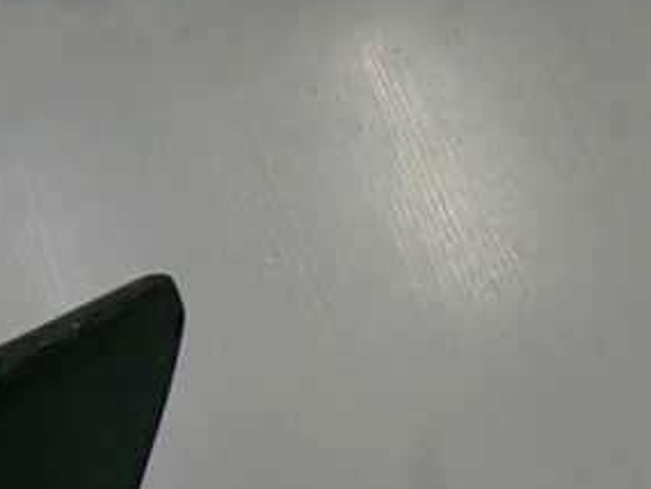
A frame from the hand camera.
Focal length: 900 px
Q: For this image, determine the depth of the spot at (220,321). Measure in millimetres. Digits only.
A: 371
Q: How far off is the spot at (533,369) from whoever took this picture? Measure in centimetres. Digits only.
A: 33.7
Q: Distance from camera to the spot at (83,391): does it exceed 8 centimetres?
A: Yes.
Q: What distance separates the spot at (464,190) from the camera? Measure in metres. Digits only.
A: 0.355
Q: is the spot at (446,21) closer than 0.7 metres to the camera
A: Yes.
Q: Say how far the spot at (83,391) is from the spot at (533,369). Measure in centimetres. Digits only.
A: 24.3
